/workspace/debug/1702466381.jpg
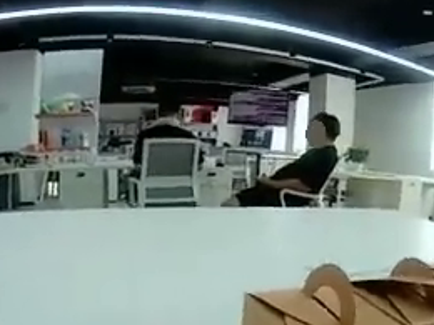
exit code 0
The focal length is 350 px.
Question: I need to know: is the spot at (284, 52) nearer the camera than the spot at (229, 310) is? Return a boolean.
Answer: false

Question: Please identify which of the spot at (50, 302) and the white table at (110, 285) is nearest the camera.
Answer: spot at (50, 302)

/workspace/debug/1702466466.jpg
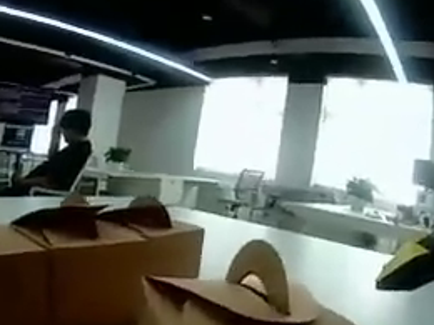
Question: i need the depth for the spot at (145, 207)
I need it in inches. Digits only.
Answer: 14.0

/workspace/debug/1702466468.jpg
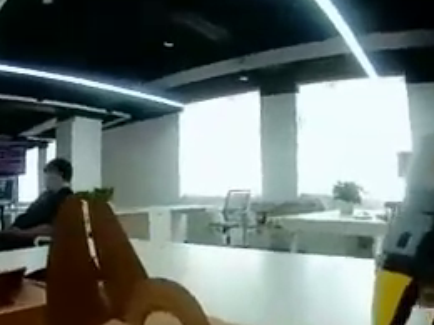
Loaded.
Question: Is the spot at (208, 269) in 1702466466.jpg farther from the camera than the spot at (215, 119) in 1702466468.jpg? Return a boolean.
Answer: false

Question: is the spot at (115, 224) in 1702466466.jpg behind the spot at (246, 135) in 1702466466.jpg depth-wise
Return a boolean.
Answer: false

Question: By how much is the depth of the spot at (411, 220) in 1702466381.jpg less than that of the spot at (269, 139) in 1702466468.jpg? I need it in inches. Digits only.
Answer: 156.7

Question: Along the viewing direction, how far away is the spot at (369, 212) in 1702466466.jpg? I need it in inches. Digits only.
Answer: 104.4

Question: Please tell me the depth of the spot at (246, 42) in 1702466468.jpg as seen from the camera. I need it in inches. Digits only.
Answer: 161.1

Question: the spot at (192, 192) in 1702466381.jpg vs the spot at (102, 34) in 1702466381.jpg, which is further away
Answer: spot at (102, 34) in 1702466381.jpg

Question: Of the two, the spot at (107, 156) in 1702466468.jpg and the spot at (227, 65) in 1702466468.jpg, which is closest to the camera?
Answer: spot at (227, 65) in 1702466468.jpg

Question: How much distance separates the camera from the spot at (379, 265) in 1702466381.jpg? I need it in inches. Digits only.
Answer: 23.1

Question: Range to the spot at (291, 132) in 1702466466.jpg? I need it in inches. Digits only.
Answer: 197.2

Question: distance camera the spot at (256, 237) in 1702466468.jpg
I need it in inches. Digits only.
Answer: 179.9

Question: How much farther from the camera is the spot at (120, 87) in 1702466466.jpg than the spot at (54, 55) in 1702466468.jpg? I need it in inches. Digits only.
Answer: 91.5

